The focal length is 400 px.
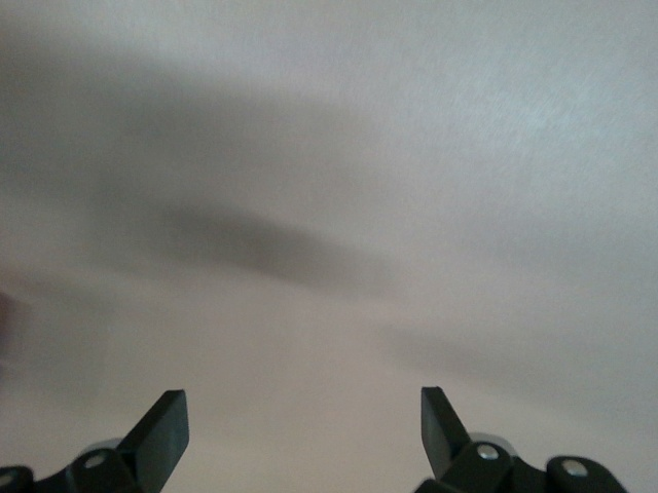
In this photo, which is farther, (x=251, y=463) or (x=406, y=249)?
(x=251, y=463)

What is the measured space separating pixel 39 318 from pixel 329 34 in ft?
0.976

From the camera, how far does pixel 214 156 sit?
256 millimetres

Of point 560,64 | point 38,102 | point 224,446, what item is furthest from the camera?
point 224,446

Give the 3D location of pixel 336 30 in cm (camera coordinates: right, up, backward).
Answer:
(0.3, 12.5, -22.7)

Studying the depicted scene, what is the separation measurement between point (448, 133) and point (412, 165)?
0.029 meters

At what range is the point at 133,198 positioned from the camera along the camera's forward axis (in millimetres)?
269

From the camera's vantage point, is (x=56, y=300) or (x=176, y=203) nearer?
(x=176, y=203)

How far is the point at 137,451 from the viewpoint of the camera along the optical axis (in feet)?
0.369

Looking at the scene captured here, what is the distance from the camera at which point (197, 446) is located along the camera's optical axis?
1.107ft

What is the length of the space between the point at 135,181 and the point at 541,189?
0.866ft

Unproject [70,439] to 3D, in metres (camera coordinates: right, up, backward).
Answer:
(-0.228, -0.167, -0.345)

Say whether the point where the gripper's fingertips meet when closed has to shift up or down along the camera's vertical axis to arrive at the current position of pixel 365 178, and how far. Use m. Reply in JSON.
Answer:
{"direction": "up", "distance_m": 0.104}

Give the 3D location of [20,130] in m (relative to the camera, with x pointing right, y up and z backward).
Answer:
(-0.204, 0.077, -0.258)

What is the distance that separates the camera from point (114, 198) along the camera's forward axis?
27.0 centimetres

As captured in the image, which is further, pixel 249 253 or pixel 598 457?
pixel 598 457

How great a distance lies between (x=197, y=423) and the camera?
32.9 cm

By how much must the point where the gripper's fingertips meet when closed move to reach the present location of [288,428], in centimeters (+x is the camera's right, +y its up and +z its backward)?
(-2.4, -8.8, -16.1)

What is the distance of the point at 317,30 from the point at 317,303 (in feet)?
0.574

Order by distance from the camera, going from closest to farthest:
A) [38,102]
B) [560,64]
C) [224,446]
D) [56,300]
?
[560,64] < [38,102] < [56,300] < [224,446]

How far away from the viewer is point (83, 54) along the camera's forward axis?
24.0 cm

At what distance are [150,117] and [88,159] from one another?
5.4 centimetres

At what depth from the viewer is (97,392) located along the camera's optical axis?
1.069 ft

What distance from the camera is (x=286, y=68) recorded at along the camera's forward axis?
236mm

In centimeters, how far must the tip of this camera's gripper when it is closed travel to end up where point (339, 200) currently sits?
13.3

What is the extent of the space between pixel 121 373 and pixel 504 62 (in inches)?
13.82

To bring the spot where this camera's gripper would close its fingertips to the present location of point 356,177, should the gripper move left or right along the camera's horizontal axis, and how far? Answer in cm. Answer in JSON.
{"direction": "right", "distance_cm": 2.7}
